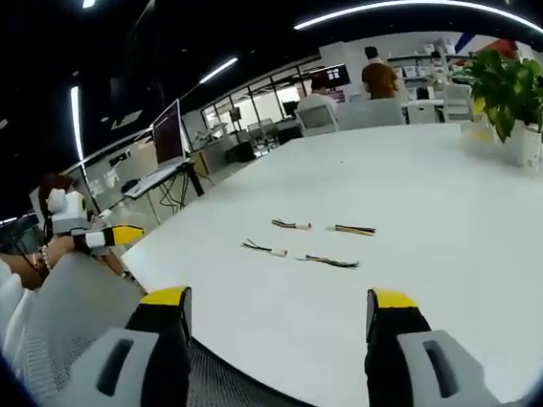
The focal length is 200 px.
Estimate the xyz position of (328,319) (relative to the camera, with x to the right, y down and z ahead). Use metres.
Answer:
(0.060, 0.123, 0.183)

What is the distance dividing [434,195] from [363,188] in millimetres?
161

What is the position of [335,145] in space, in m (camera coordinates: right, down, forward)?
(0.284, -0.259, 0.842)

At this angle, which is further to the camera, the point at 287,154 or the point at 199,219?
the point at 287,154

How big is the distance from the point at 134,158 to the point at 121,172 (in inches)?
22.75

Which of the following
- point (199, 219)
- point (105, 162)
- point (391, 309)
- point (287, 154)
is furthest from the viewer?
point (105, 162)

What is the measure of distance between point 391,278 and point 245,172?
75.0 cm

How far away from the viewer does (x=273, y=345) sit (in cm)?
17.4

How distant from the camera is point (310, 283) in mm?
237

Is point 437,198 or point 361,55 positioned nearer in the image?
point 437,198

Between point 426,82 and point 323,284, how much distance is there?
5703 millimetres

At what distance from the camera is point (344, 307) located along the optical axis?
18.9 centimetres

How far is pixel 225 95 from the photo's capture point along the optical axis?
18.692 feet

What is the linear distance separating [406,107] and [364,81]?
71.4cm

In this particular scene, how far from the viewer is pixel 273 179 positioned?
0.66m

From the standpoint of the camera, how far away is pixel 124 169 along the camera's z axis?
4.60 metres

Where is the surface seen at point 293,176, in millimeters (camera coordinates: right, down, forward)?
(69, -84, 626)

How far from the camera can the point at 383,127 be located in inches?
36.31

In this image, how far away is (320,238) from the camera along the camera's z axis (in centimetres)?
31.3

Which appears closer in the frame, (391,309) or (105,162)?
(391,309)

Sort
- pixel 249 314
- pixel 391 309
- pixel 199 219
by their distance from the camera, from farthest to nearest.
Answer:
pixel 199 219 > pixel 249 314 > pixel 391 309

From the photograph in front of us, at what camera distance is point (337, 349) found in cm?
14.8

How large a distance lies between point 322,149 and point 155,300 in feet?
2.77
